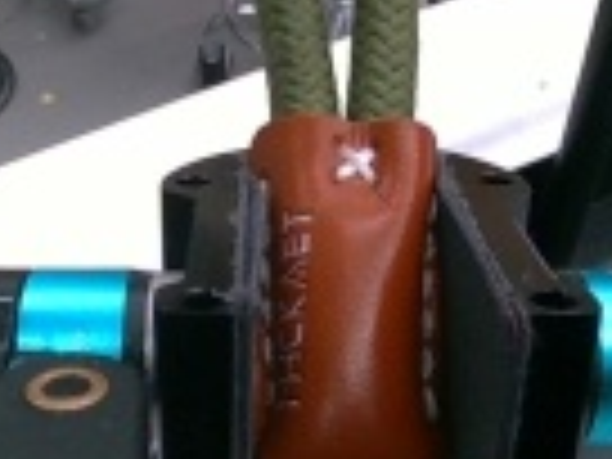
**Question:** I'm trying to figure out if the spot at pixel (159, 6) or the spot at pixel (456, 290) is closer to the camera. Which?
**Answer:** the spot at pixel (456, 290)

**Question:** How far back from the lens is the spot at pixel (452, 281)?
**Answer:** 0.091 m

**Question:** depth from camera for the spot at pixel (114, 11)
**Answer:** 1.563 m

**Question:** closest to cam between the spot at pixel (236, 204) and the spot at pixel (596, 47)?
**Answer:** the spot at pixel (236, 204)

